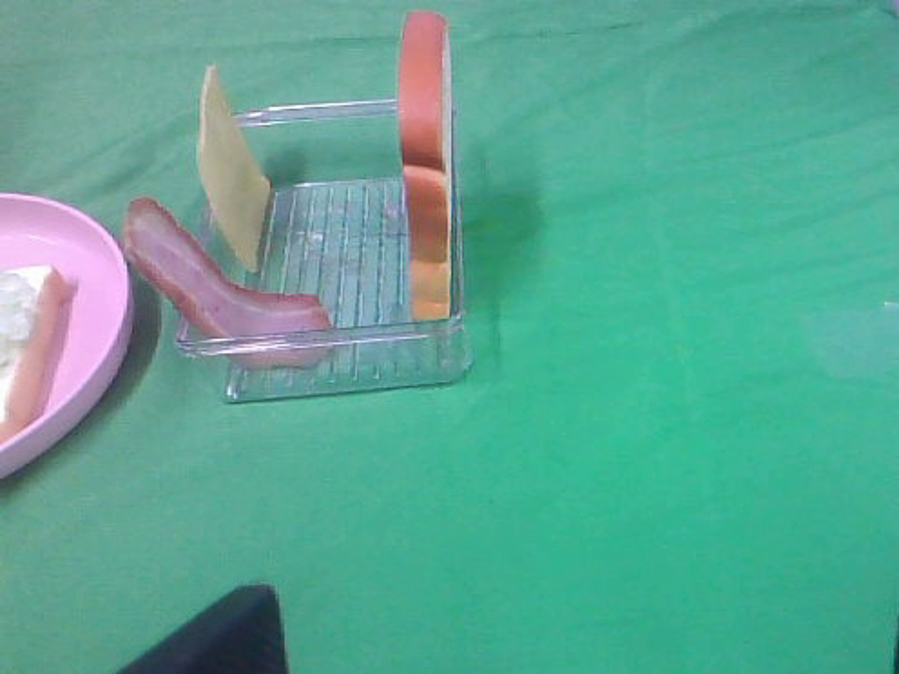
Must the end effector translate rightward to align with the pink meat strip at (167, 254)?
no
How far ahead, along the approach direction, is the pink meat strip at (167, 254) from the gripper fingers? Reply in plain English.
Looking down the gripper's axis, the fingertips are behind the pink meat strip at (167, 254) by 0.317 meters.
